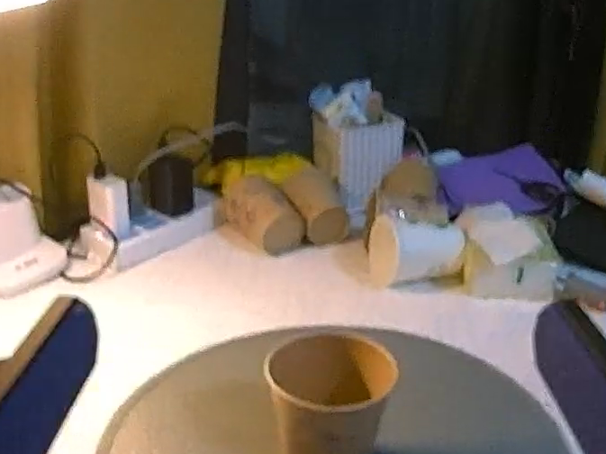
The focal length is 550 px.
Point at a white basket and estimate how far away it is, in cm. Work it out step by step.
Location: (357, 158)
Opposite edges: (358, 126), (359, 213)
Span in pixels = sqrt((359 - 358)^2 + (213 - 126)^2) = 87 px
True span ≈ 11.9 cm
Distance from the camera = focal length * true span / span in pixels = 550 * 11.9 / 87 = 75.2 cm
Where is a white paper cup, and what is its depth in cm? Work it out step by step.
Location: (407, 251)
Opposite edges: (368, 248), (461, 263)
Span in pixels = sqrt((461 - 368)^2 + (263 - 248)^2) = 94 px
True span ≈ 10.1 cm
Distance from the camera = focal length * true span / span in pixels = 550 * 10.1 / 94 = 59.1 cm
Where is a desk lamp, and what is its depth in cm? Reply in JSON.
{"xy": [2, 239], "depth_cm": 52.6}
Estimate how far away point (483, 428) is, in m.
0.375
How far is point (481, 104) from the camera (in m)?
1.403
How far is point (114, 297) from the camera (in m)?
0.523
